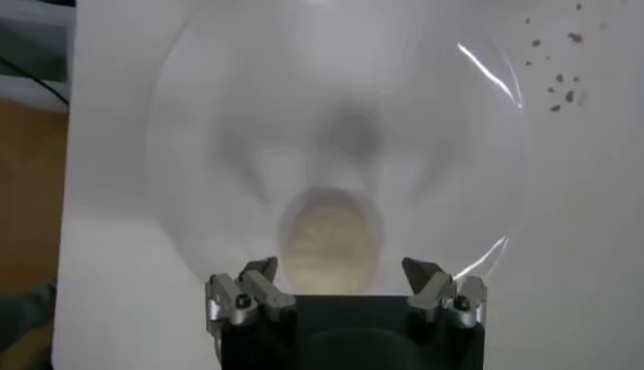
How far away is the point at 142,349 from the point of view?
277 millimetres

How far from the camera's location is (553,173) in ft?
1.034

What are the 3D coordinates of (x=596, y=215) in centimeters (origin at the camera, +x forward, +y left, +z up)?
(32.0, -26.2, -2.6)

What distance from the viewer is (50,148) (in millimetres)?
956

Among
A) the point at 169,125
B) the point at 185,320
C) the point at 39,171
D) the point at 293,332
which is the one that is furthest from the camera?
the point at 39,171

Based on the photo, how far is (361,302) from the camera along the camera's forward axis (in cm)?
16.6

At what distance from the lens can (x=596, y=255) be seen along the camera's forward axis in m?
0.321

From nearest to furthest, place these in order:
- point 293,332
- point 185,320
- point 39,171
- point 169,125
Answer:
point 293,332 → point 169,125 → point 185,320 → point 39,171

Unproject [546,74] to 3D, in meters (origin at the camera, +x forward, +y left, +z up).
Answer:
(0.312, -0.208, 0.107)

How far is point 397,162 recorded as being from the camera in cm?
29.5

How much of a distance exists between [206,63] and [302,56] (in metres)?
0.077

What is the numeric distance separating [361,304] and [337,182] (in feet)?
0.463

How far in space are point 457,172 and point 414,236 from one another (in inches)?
2.75

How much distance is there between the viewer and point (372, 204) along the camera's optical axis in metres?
0.294

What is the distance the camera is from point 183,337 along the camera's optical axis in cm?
28.1

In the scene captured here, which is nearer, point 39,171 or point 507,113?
point 507,113

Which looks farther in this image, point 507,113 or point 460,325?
point 507,113

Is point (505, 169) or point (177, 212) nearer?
point (177, 212)

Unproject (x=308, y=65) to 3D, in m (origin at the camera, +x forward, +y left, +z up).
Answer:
(0.282, 0.015, 0.104)

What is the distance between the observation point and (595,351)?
0.323 m

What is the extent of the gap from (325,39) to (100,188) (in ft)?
0.735

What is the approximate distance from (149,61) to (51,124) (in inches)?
36.86

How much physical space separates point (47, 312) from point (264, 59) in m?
0.955
